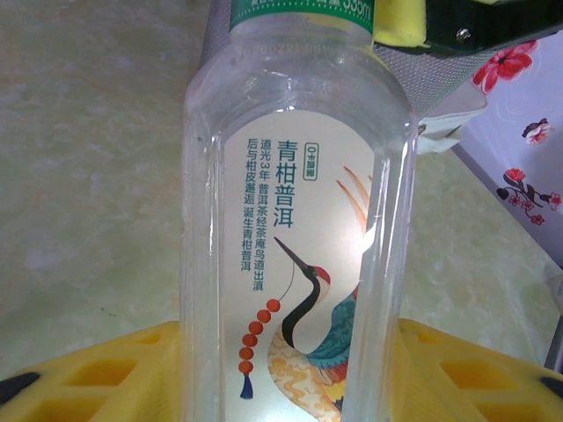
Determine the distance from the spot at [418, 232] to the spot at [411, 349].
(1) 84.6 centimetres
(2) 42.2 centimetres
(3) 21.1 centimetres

2

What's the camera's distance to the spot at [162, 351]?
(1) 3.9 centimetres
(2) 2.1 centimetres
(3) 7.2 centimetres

3

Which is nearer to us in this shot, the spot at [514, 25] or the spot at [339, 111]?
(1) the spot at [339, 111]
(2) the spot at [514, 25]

1

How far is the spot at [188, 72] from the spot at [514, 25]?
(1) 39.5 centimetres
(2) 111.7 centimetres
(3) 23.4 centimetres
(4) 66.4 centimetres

1

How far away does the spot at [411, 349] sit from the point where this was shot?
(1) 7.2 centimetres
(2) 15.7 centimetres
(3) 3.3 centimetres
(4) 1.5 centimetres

1

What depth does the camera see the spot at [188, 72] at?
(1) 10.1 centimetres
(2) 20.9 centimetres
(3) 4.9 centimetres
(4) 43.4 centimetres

4

